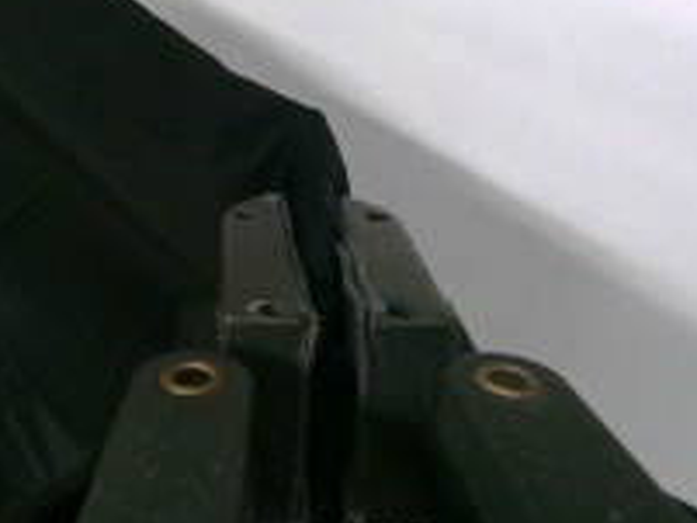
[request] How much is the distance from the surface at (560,323) to the surface at (254,351)?
[A] 11 cm
[B] 6 cm
[reply] [A] 11 cm
[request] Between the surface at (230,361) and the surface at (643,278), which is at greater depth?
[A] the surface at (230,361)
[B] the surface at (643,278)
[reply] [B] the surface at (643,278)
[request] is the surface at (650,251) closer than 10 cm to the camera
[A] Yes
[B] No
[reply] [B] No
